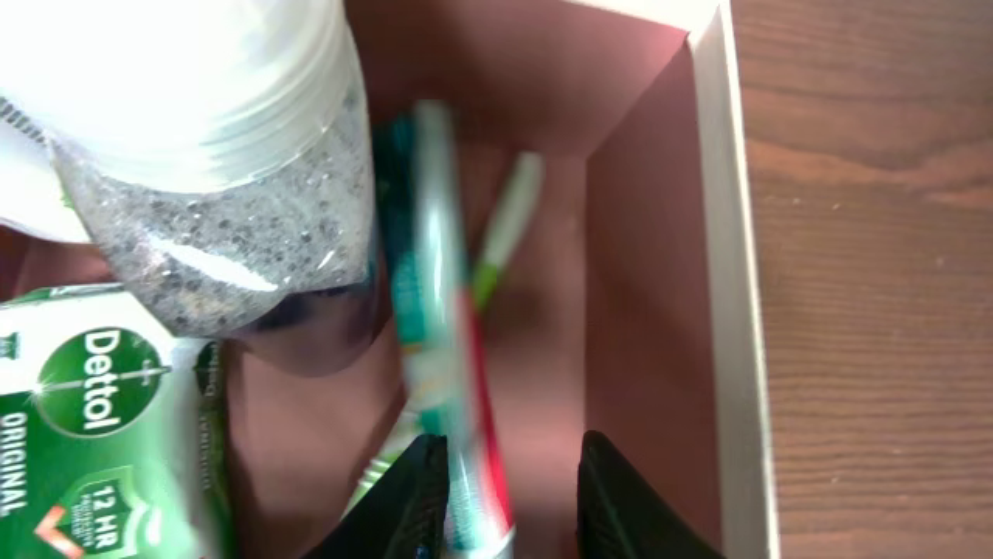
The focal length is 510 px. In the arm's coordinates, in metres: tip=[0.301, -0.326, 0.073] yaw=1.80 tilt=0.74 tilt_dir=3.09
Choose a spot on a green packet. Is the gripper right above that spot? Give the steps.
Green packet: at (112, 387)
Spot straight below the gripper: (437, 437)
Offset right in the image ≈ -0.088 m
Offset up in the image ≈ 0.013 m
Image right, in the arm's axes = (cos(yaw), sin(yaw)) = (cos(1.80), sin(1.80)) = (-0.227, 0.974)
Image up, in the arm's axes = (-sin(yaw), cos(yaw)) = (-0.974, -0.227)
Move = offset right × image right + offset up × image up = -0.088 × (-0.227, 0.974) + 0.013 × (-0.974, -0.227) = (0.007, -0.089) m
New position = tip + move = (0.301, -0.326) + (0.007, -0.089) = (0.308, -0.415) m
Distance to move = √(0.007² + (-0.089)²) = 0.089 m
Lined up (within 0.02 m)? 0.089 ≥ 0.02, so no
